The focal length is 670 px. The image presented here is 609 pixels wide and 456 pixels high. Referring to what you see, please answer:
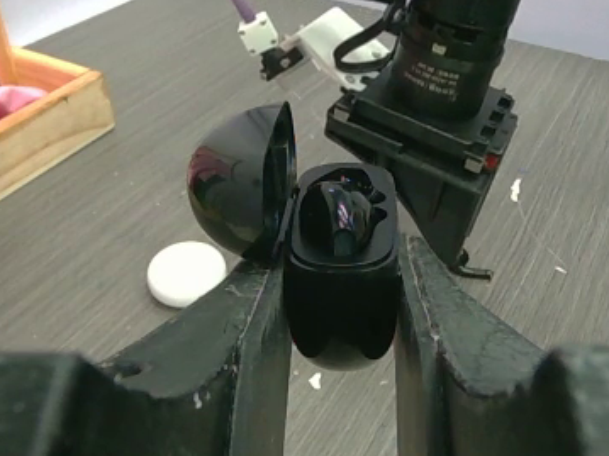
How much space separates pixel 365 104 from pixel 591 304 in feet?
0.642

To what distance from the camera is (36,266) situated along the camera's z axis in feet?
1.502

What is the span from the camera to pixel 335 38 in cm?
38.9

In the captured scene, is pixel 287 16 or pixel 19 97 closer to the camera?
pixel 19 97

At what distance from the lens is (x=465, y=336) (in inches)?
3.42

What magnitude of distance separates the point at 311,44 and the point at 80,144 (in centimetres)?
26.4

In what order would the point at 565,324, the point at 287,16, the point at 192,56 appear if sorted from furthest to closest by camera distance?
the point at 287,16 > the point at 192,56 > the point at 565,324

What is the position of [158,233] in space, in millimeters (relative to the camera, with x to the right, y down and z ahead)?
(-103, 3, 481)

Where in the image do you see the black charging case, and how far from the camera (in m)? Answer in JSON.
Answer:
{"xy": [345, 300], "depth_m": 0.111}

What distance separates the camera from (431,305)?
9.9 centimetres

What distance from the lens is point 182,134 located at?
58.3 centimetres

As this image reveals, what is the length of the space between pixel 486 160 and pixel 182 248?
203mm

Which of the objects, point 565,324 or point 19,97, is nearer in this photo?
point 565,324

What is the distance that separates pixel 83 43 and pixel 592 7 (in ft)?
1.874

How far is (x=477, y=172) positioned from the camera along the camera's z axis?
0.357 metres

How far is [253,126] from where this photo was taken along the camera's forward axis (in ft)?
0.399

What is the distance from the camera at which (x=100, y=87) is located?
0.562 meters

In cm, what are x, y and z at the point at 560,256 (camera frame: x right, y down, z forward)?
(17.6, 2.0, 44.9)
